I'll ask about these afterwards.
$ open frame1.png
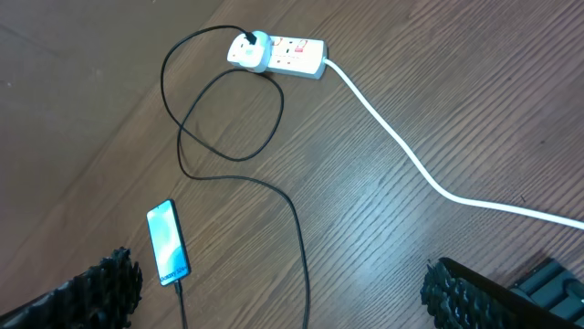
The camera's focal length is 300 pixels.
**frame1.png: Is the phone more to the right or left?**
left

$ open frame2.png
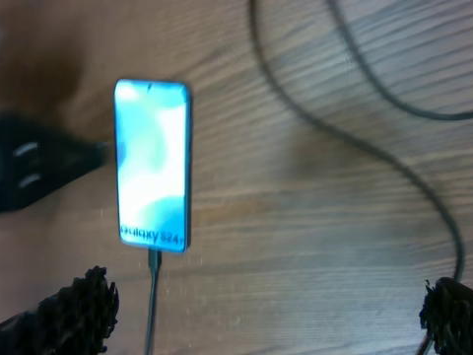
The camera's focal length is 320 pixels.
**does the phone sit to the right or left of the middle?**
left

